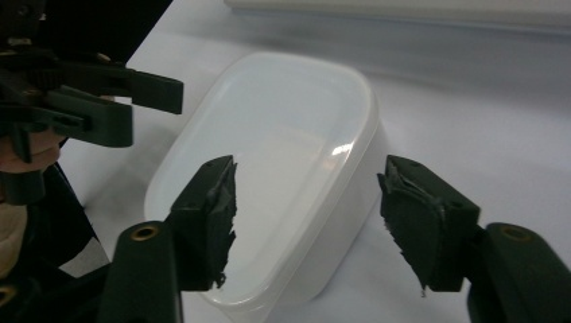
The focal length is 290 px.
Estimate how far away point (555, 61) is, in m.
0.153
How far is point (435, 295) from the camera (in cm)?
13.9
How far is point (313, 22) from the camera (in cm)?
26.5
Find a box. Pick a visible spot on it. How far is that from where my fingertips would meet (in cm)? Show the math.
Where the fingertips would meet: pixel (308, 178), depth ≈ 11.2 cm
Box: pixel (270, 162), depth ≈ 13.9 cm
Forward = object depth - fingertip depth = 13.9 - 11.2 = 2.7 cm
Right of the fingertips ≈ -1.6 cm
Down from the fingertips ≈ -0.6 cm
Total distance = sqrt(forward^2 + right^2 + down^2) = sqrt(2.7^2 + (-1.6)^2 + (-0.6)^2) = 3.2 cm
